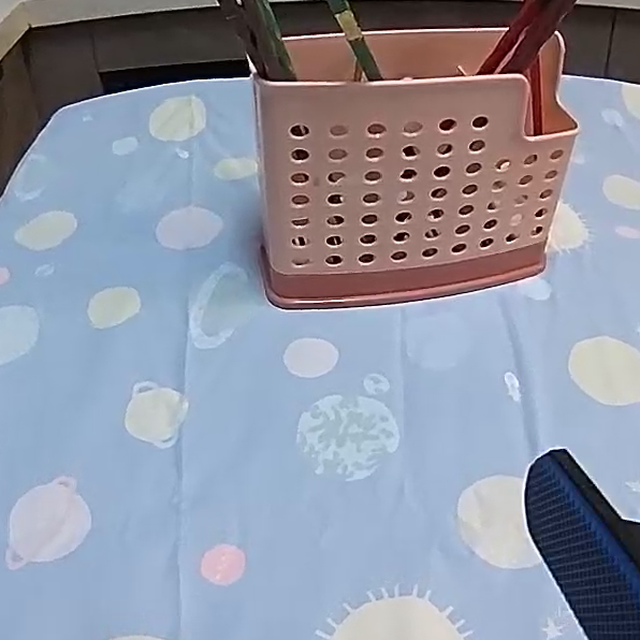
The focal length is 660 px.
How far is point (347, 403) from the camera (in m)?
0.333
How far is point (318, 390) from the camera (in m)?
0.341
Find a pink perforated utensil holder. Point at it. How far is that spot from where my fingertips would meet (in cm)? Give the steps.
Where the fingertips would meet: pixel (250, 437), depth: about 13.1 cm
Pink perforated utensil holder: pixel (412, 186), depth: about 33.9 cm
Ahead = object depth - fingertip depth = 33.9 - 13.1 = 20.8 cm
Right of the fingertips: about 8.5 cm
Down from the fingertips: about -7.6 cm
Total distance = sqrt(ahead^2 + right^2 + down^2) = sqrt(20.8^2 + 8.5^2 + (-7.6)^2) = 23.7 cm
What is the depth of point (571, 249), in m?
0.412
